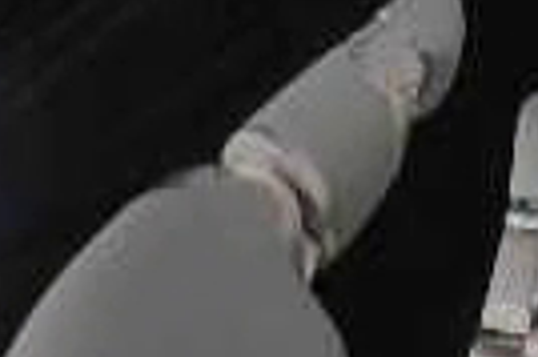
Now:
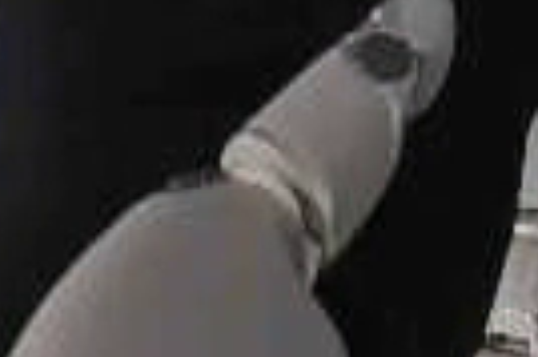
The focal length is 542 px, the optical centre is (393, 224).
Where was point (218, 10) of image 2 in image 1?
[143, 128]
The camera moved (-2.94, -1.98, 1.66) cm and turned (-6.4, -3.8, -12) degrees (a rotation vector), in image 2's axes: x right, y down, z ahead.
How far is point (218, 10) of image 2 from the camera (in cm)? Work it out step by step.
Same point in image 1: (143, 128)
Lens distortion: too large to triangulate
Depth by eye ≈ 74.3 cm
